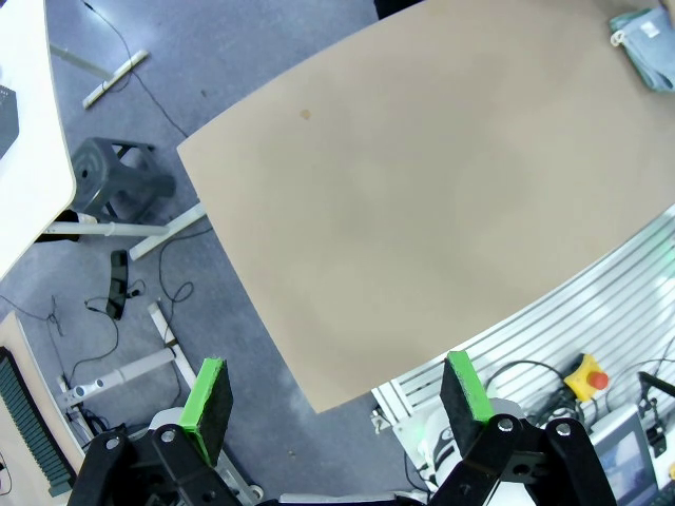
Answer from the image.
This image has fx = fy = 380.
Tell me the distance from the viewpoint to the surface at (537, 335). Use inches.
29.1
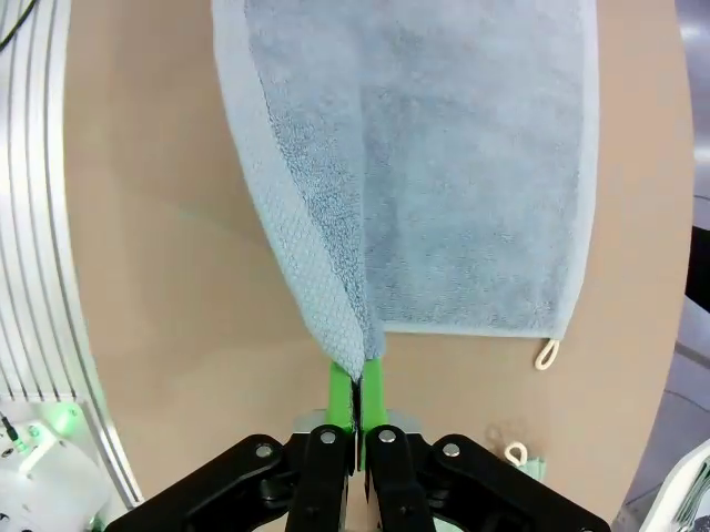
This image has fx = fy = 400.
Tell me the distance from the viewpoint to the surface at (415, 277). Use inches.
11.4
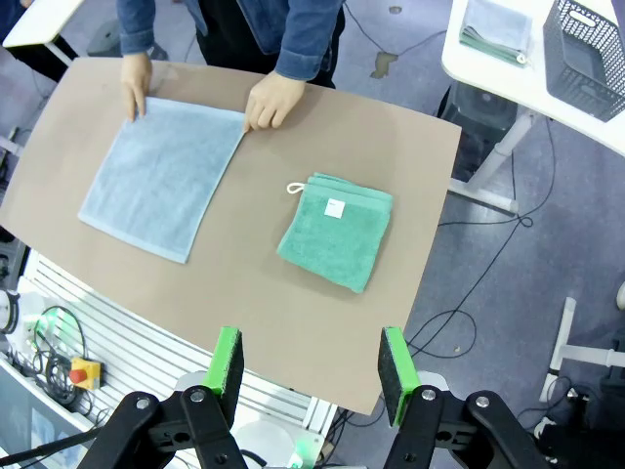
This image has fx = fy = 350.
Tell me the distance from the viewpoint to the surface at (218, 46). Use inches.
29.8
